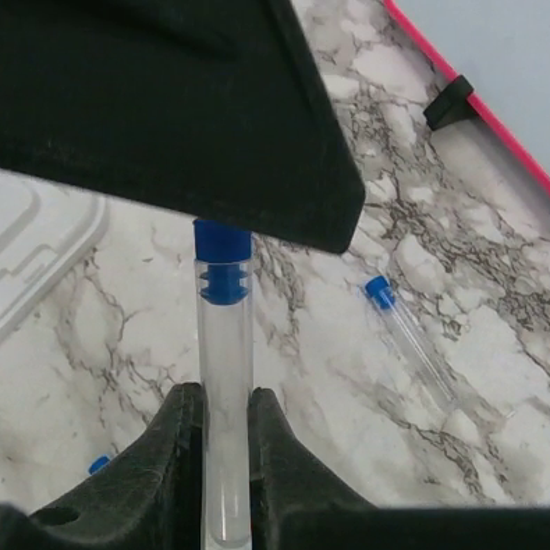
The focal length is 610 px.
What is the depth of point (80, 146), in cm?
7.9
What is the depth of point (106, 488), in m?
0.09
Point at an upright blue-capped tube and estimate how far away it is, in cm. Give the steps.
Location: (224, 336)
Endpoints: (202, 384), (252, 383)
Size in the image = √((252 − 202)² + (384 − 383)²) = 50 px
Actual size ≈ 1.2 cm
Distance = focal length × actual size ÷ size in the image = 610 × 1.2 ÷ 50 = 14.6 cm
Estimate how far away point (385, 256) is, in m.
0.36
